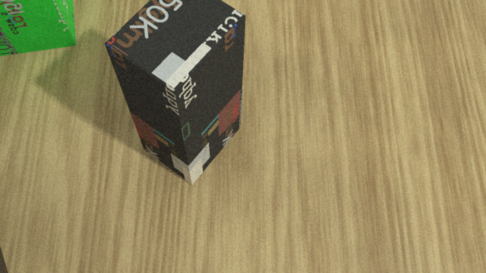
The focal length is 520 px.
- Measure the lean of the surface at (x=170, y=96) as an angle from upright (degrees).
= 0
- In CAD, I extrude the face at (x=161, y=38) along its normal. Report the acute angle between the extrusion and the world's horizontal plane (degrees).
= 90
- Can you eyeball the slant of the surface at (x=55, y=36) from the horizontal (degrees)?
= 90
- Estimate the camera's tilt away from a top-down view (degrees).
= 25
